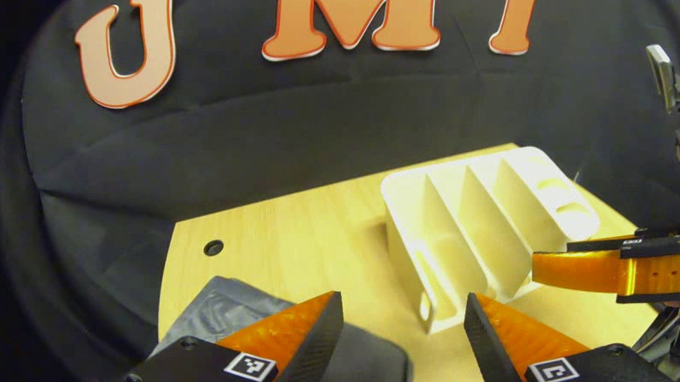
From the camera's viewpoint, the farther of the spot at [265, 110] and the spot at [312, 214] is the spot at [312, 214].
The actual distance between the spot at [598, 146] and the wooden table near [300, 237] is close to 120.4 centimetres.
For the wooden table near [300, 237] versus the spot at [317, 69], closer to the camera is the spot at [317, 69].
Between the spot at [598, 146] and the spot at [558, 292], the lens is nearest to the spot at [558, 292].
